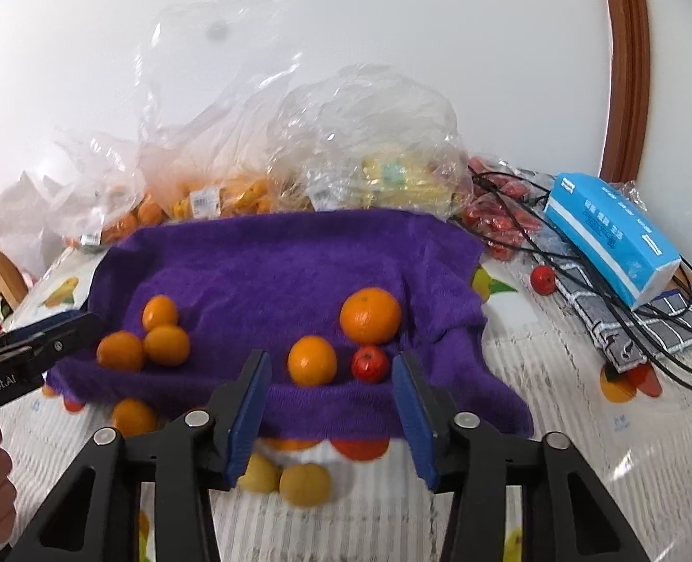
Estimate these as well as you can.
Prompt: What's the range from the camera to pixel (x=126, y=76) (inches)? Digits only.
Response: 14

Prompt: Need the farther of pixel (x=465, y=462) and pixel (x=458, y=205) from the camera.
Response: pixel (x=458, y=205)

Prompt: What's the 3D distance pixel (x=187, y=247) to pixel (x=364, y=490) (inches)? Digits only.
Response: 12

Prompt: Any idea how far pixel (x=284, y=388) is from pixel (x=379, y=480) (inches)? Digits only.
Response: 3

